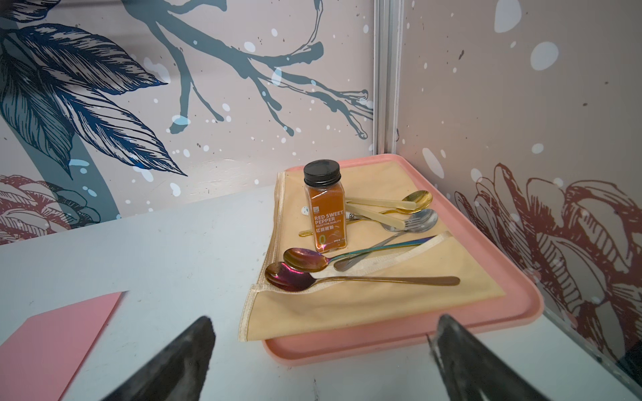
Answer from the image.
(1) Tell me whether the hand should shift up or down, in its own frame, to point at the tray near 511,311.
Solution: down
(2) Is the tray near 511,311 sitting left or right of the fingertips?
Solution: right
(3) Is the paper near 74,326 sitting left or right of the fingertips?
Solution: left
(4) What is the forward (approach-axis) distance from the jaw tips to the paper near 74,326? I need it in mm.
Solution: 99
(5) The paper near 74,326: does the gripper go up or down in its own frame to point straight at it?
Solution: down
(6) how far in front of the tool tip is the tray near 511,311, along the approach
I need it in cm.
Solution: 8.3
